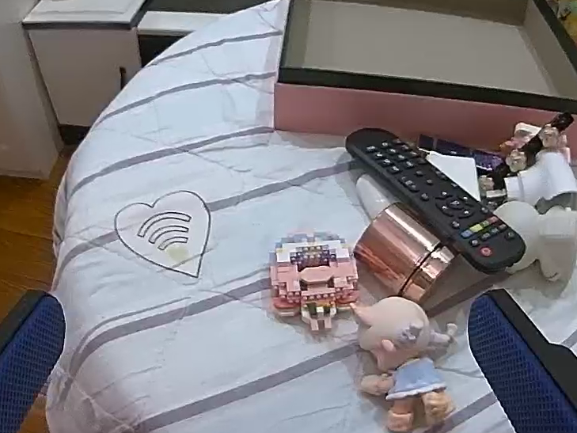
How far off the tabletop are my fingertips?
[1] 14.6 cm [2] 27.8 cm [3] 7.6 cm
[1] 14.6 cm
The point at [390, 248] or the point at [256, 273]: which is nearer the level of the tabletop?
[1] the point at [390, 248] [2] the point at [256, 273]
[2] the point at [256, 273]
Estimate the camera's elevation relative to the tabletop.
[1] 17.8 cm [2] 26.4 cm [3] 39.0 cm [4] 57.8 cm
[2] 26.4 cm
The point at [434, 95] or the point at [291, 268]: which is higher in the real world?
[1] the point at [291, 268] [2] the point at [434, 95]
[2] the point at [434, 95]
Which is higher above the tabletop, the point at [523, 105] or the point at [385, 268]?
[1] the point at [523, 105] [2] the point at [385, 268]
[1] the point at [523, 105]
